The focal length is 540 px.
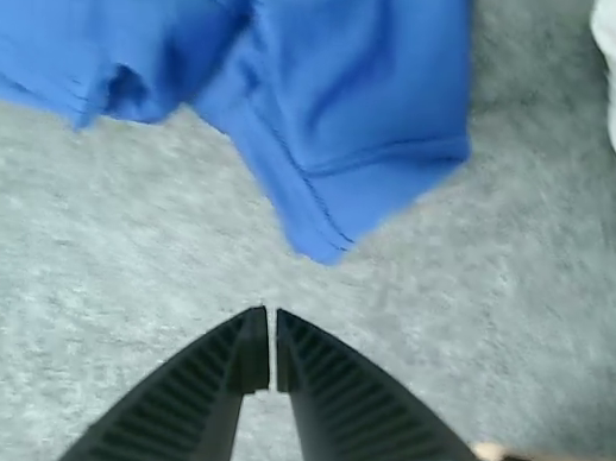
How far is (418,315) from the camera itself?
246mm

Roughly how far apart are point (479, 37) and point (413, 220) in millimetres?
79

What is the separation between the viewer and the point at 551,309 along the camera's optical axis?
0.237 metres

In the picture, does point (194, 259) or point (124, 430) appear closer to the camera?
point (124, 430)

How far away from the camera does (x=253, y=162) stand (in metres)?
0.221

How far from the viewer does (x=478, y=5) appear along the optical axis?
0.711 feet

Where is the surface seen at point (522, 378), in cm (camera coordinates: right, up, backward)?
(9.6, -6.6, -24.3)

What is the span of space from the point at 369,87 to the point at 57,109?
14.0 centimetres

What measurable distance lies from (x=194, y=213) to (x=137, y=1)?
10.1cm

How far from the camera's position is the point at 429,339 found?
247mm

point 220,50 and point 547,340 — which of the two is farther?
point 547,340

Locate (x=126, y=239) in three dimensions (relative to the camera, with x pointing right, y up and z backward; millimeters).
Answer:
(-88, -4, -258)

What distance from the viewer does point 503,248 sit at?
0.235 m

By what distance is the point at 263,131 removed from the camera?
0.712 feet

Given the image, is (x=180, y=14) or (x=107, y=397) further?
(x=107, y=397)

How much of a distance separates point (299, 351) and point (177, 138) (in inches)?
6.21

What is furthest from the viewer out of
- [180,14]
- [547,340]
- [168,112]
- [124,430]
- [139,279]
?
[139,279]

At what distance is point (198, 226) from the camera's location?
9.93 inches

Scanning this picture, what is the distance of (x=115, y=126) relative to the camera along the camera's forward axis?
0.248 metres

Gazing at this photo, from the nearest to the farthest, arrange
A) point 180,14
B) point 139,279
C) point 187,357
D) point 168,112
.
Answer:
point 187,357, point 180,14, point 168,112, point 139,279

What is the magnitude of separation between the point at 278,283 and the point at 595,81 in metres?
0.158

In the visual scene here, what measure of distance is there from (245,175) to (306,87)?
0.245ft

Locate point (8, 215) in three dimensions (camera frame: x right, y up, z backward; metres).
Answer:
(-0.148, 0.007, -0.264)
